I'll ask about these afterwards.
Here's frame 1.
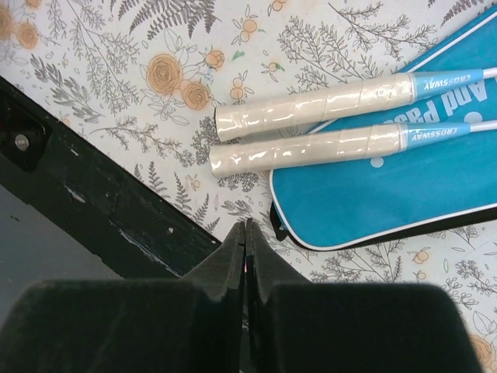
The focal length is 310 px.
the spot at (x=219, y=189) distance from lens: 12.6 inches.
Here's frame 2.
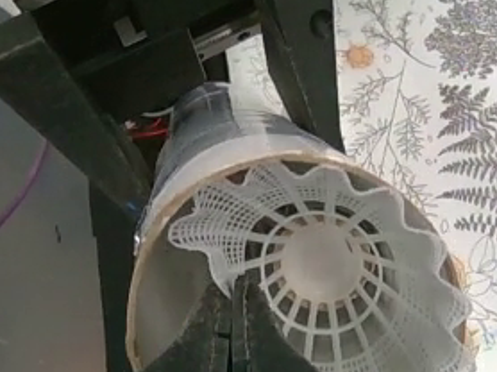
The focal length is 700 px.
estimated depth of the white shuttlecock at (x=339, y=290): 6.8 inches.
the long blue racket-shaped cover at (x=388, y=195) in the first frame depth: 10.0 inches.
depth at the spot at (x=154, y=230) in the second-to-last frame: 13.9 inches.
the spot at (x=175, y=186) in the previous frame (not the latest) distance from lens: 13.1 inches.
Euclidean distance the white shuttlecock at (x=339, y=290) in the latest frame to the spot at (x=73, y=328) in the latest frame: 15.3 inches.
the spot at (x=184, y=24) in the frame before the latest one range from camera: 11.6 inches.
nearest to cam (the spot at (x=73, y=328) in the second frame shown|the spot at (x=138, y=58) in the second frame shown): The spot at (x=138, y=58) in the second frame shown.
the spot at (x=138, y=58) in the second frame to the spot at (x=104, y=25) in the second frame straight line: 0.6 inches.
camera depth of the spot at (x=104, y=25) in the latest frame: 9.0 inches.
